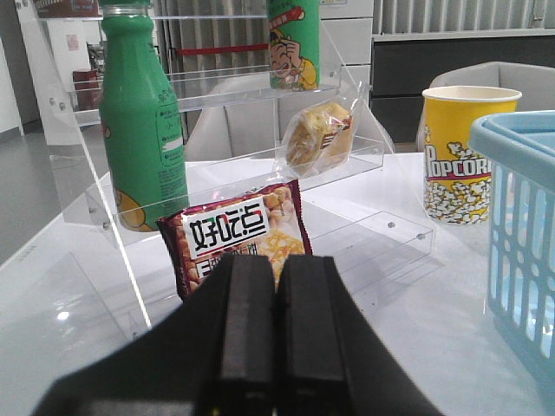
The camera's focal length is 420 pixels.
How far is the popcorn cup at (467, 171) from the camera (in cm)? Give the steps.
Physical size ≈ 19.4 cm
Edge pixels: (465, 223), (472, 86)
Apparent size = √((472 − 465)² + (223 − 86)²) = 137 px
Distance from the camera = focal length × physical size / apparent size = 420 × 19.4 / 137 = 59.5 cm
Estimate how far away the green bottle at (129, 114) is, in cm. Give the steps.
Physical size ≈ 6.5 cm
Edge pixels: (100, 120), (178, 106)
Apparent size = √((178 − 100)² + (120 − 106)²) = 79 px
Distance from the camera = focal length × physical size / apparent size = 420 × 6.5 / 79 = 34.6 cm
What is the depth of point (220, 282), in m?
0.099
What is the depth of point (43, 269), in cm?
52.9
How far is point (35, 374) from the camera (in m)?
0.363
